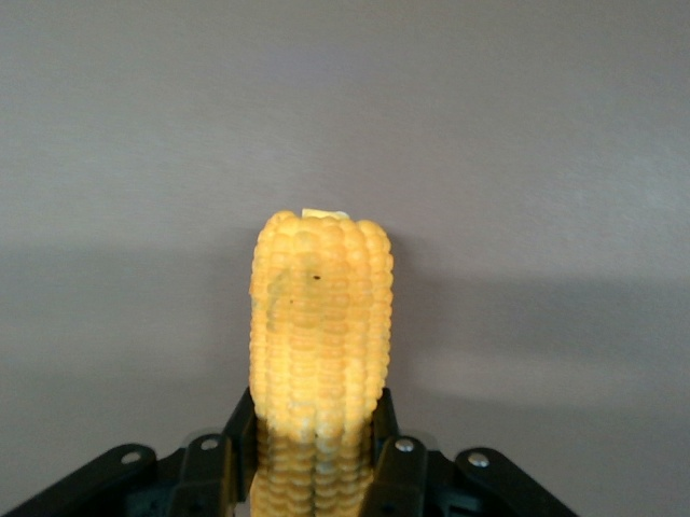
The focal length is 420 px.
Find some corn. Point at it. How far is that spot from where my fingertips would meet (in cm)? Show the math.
Where the fingertips would meet: at (320, 411), depth ≈ 16.4 cm
Corn: at (321, 277), depth ≈ 12.6 cm
Forward = object depth - fingertip depth = 12.6 - 16.4 = -3.8 cm
Right of the fingertips ≈ 0.3 cm
Down from the fingertips ≈ -5.5 cm
Total distance = √(forward² + right² + down²) = √((-3.8)² + 0.3² + (-5.5)²) = 6.7 cm
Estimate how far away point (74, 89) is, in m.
0.173
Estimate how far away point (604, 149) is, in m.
0.160
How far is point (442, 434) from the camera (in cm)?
17.1
